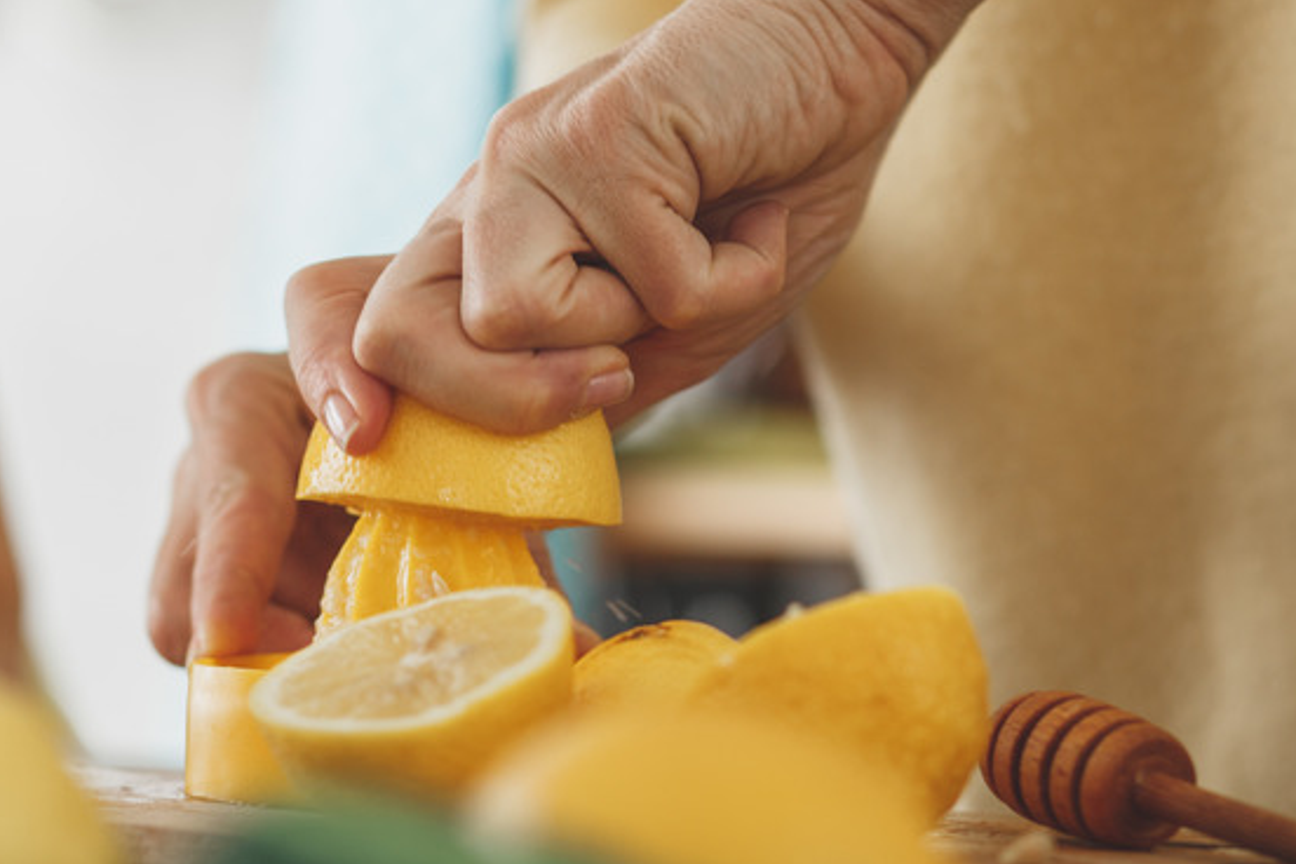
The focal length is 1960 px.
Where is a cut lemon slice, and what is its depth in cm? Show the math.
Pixel: (421, 689)
Edges: (266, 736), (574, 642)
Size in pixels = √((574 − 266)² + (736 − 642)²) = 322 px
Actual size ≈ 6.7 cm
Depth = focal length × actual size / size in pixels = 1960 × 6.7 / 322 = 40.8 cm
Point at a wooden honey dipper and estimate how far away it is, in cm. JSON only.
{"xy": [1161, 794], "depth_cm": 43.9}
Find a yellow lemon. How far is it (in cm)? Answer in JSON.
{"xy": [731, 820], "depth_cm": 26.5}
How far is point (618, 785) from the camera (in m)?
0.264
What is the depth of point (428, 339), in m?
0.496
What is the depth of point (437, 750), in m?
0.393
